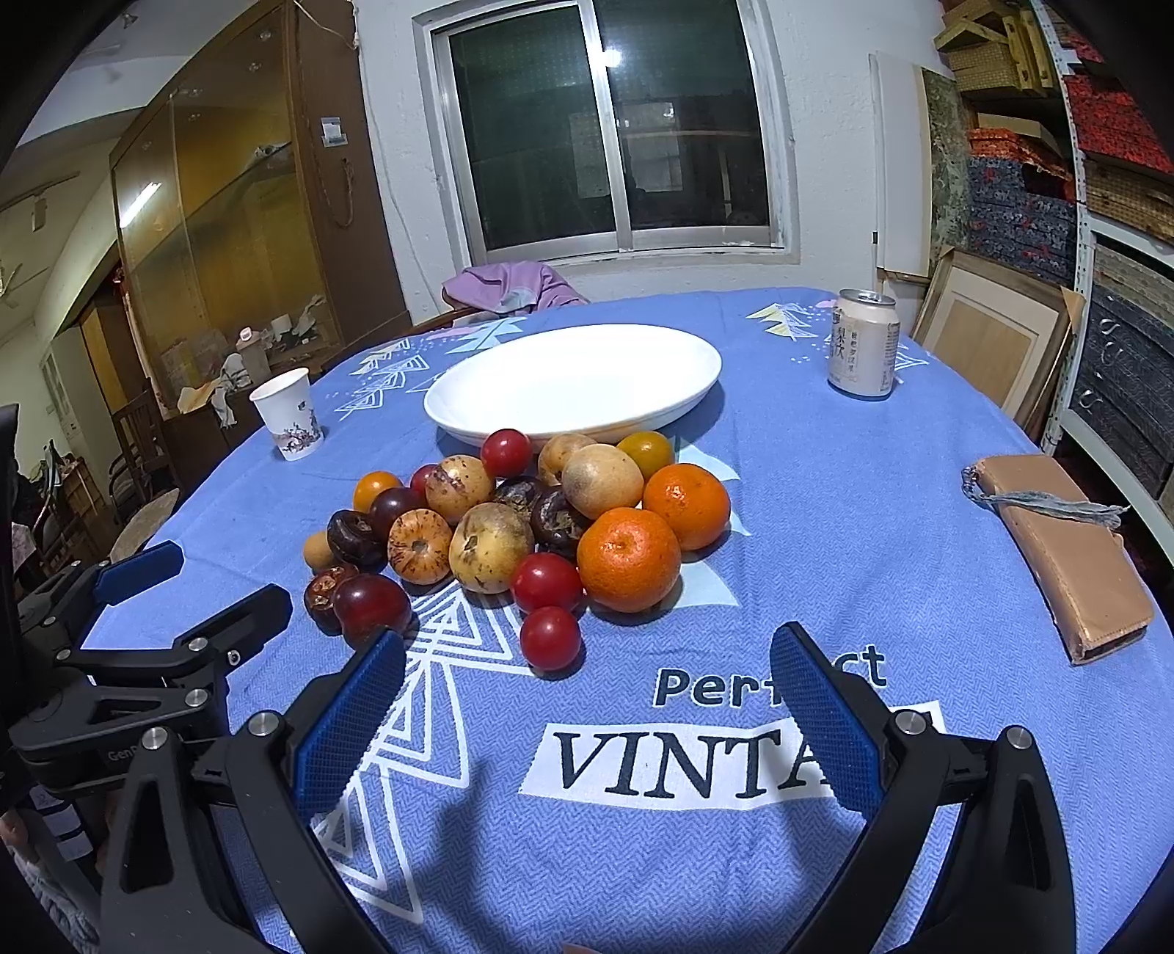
**After rotating the frame by 180°, which direction from the drink can at x=866, y=326, right or left, would you look to find the orange at x=629, y=555?**
Right

**If you cut the photo vertically between the orange at x=629, y=555 and the drink can at x=866, y=326, would the drink can at x=866, y=326 be on the right-hand piece?**
Yes

